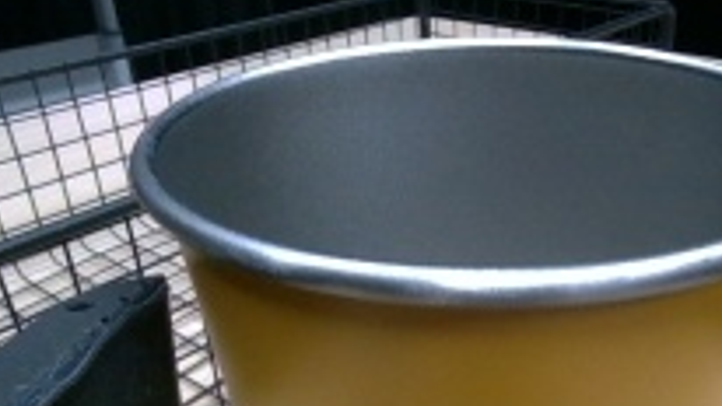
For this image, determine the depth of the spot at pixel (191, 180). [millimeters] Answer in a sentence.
The spot at pixel (191, 180) has a depth from the camera of 104 mm.
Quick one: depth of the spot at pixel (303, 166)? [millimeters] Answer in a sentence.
The depth of the spot at pixel (303, 166) is 127 mm.
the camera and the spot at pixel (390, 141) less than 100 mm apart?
No
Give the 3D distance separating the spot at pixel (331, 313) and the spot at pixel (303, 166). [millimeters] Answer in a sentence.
The distance separating the spot at pixel (331, 313) and the spot at pixel (303, 166) is roughly 62 mm.
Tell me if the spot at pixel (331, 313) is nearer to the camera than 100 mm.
Yes
